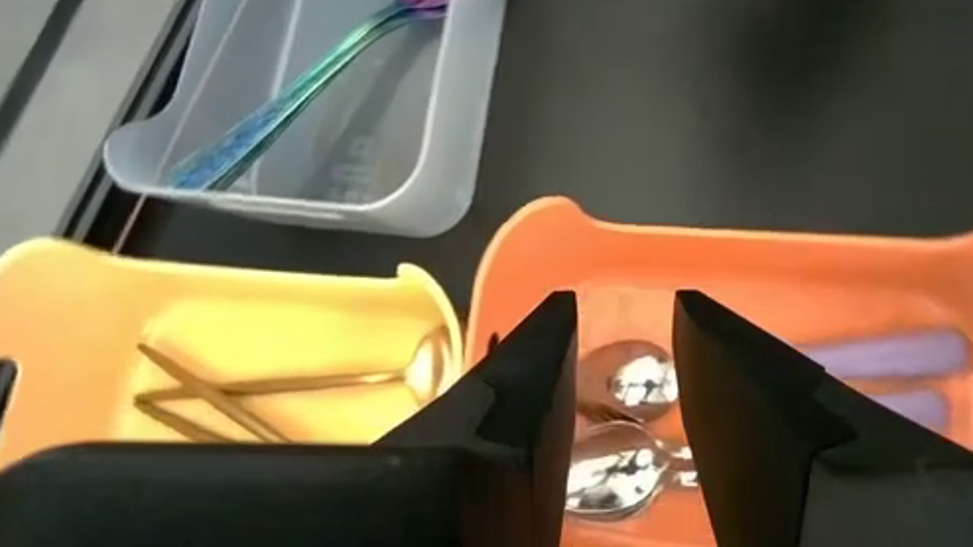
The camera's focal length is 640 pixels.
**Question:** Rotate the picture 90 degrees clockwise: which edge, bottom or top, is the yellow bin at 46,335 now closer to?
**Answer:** top

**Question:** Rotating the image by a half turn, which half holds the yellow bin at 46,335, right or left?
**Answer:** right

